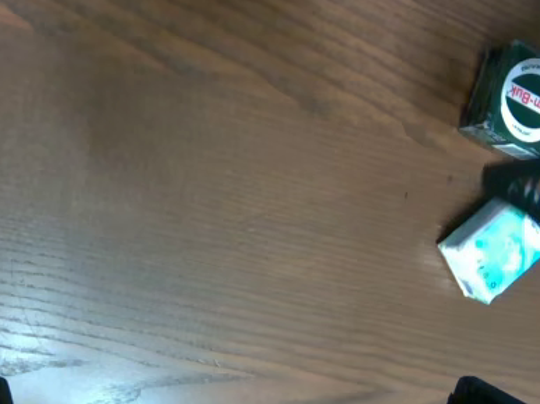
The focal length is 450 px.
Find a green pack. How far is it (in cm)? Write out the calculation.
Location: (512, 117)
Edges: (500, 149), (538, 52)
Size in the image = √((538 − 500)² + (149 − 52)²) = 104 px
True size ≈ 6.7 cm
Distance = focal length × true size ÷ size in the image = 450 × 6.7 ÷ 104 = 29.0 cm
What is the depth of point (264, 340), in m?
0.309
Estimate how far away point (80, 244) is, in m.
0.268
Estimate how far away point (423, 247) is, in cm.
33.2
